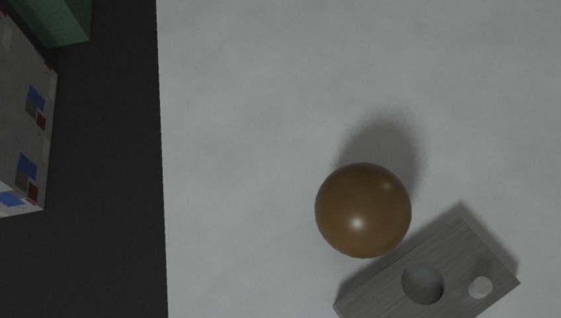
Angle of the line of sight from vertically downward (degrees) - 29 deg
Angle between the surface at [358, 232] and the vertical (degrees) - 40 deg
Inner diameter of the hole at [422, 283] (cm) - 2.9 centimeters
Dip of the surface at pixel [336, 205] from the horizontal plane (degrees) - 37 deg
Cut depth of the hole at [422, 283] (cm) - 1.3 centimeters
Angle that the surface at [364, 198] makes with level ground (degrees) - 9 deg
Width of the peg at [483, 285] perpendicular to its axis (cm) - 1.1 centimeters
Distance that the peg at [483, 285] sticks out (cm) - 1.4 centimeters
